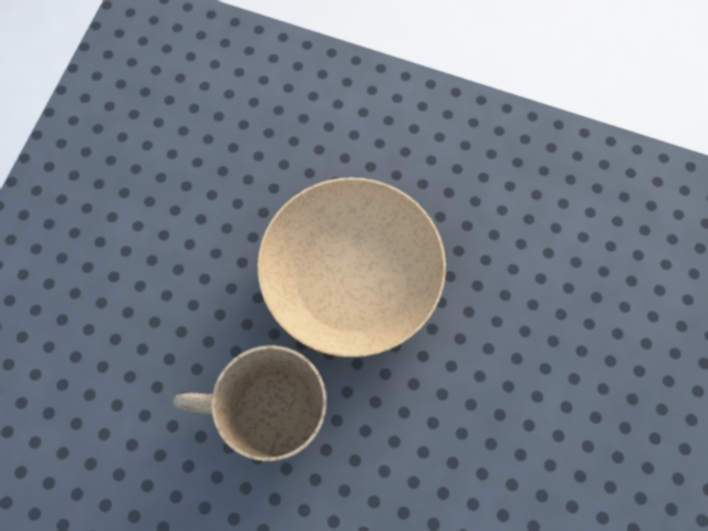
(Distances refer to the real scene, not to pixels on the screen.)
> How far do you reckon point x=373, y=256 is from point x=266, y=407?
approximately 17 cm
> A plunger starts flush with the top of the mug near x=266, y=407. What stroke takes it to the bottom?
approximately 8 cm
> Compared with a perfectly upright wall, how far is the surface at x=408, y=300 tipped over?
approximately 53°
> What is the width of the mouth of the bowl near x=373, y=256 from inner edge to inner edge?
approximately 16 cm
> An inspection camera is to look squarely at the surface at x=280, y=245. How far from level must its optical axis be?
approximately 39°
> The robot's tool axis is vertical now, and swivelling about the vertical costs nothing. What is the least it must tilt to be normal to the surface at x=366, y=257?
approximately 0°
